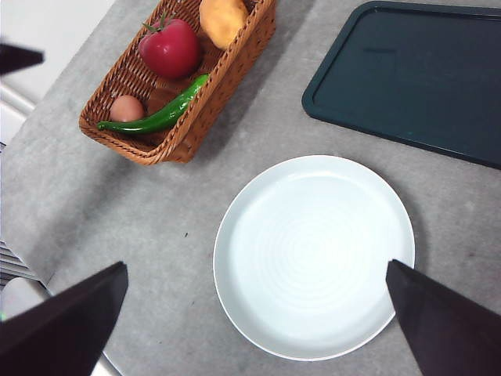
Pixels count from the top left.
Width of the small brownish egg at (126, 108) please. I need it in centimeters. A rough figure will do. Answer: Somewhere near 4 cm.
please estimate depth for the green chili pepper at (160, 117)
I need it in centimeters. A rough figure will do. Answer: That's 45 cm.
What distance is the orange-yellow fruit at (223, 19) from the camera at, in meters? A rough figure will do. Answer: About 0.43 m from the camera.
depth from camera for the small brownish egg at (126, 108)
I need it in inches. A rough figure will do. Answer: Looks like 19 in.
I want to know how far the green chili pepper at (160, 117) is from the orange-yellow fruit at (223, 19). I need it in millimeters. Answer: Approximately 143 mm.
